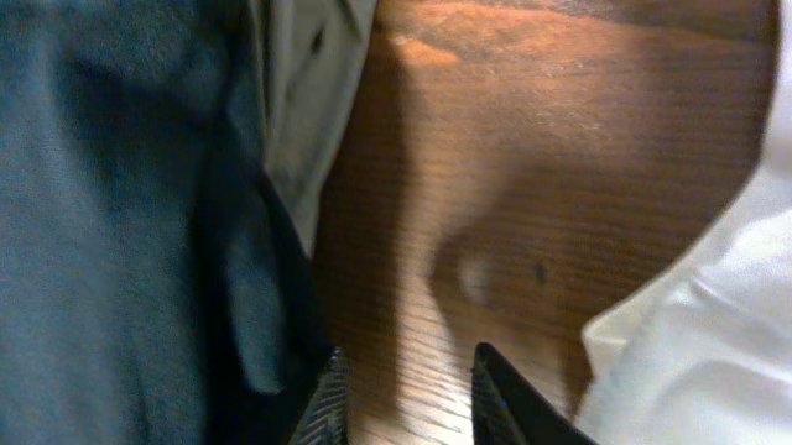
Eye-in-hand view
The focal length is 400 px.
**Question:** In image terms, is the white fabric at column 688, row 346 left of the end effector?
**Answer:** Nope.

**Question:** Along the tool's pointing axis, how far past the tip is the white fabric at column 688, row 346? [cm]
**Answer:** About 0.8 centimetres, forward only.

